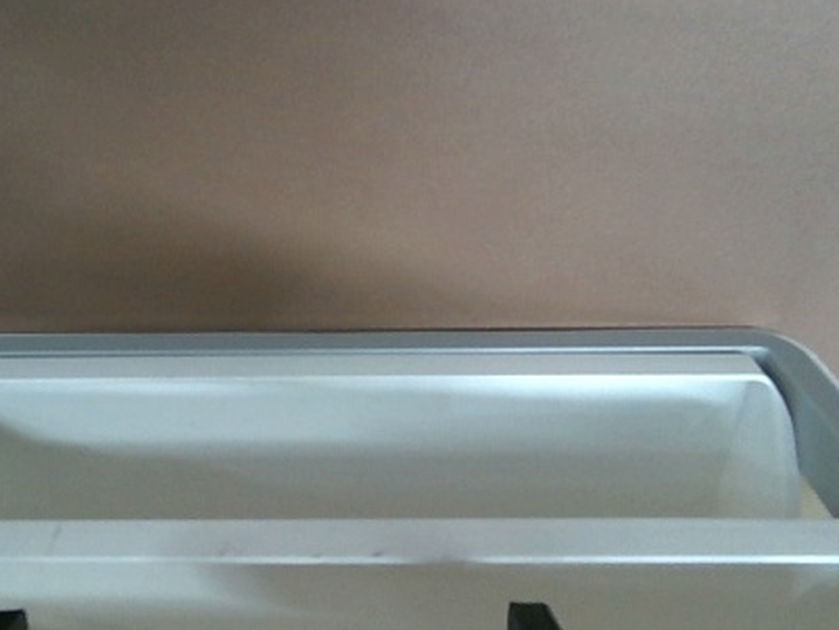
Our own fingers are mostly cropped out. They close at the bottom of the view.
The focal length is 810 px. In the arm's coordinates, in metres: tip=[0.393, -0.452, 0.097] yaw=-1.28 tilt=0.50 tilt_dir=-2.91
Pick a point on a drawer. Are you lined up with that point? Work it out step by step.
Drawer: at (318, 614)
Where the gripper would land: (277, 576)
Error right in the picture ≈ 0.009 m
Error up in the picture ≈ -0.010 m
Picture right, in the arm's axes = (cos(yaw), sin(yaw)) = (cos(-1.28), sin(-1.28)) = (0.287, -0.958)
Picture up, in the arm's axes = (-sin(yaw), cos(yaw)) = (0.958, 0.287)
Move = error right × picture right + error up × picture up = 0.009 × (0.287, -0.958) + (-0.010) × (0.958, 0.287) = (-0.007, -0.011) m
Goal = tip + move = (0.393, -0.452) + (-0.007, -0.011) = (0.386, -0.463) m
Length of the move = √((-0.007)² + (-0.011)²) = 0.013 m
Lined up (within 0.02 m)? 0.013 < 0.02, so yes
